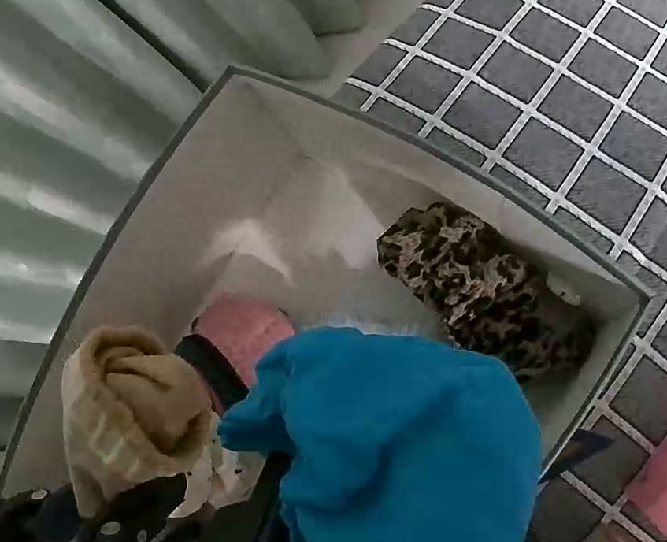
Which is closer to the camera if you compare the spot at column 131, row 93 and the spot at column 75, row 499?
the spot at column 75, row 499
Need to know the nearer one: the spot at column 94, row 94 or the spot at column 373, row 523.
the spot at column 373, row 523
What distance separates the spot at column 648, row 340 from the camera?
about 8.1 inches
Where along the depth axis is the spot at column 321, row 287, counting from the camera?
about 10.4 inches
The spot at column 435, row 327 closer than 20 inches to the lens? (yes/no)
yes
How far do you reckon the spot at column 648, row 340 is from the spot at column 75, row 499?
about 10.4 inches
